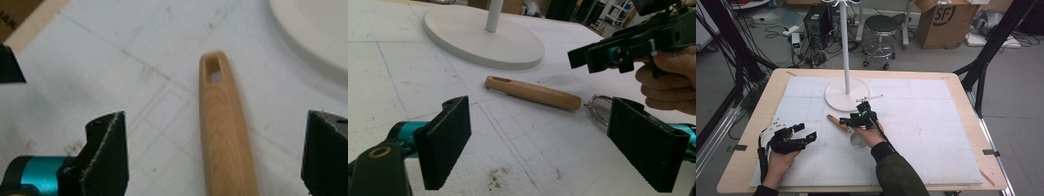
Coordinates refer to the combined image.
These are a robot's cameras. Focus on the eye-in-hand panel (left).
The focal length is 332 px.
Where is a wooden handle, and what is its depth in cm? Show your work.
Pixel: (228, 169)
Edge pixels: (205, 181), (255, 175)
Span in pixels = √((255 - 205)² + (181 - 175)²) = 50 px
Physical span ≈ 2.2 cm
Depth = focal length × physical span / span in pixels = 332 × 2.2 / 50 = 14.6 cm
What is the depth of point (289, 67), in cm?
18.1
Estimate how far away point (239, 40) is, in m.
0.209
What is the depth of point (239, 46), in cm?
20.6
